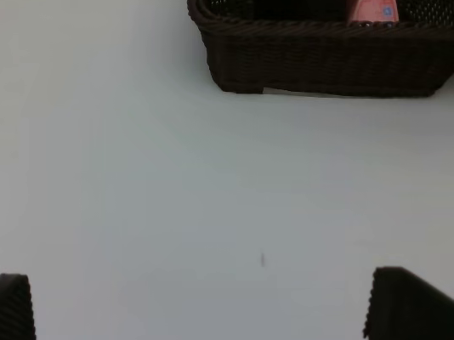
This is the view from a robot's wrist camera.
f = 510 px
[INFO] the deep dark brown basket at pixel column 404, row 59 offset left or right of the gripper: Right: 20.2 cm
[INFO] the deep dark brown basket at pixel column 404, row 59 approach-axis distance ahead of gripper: 38.1 cm
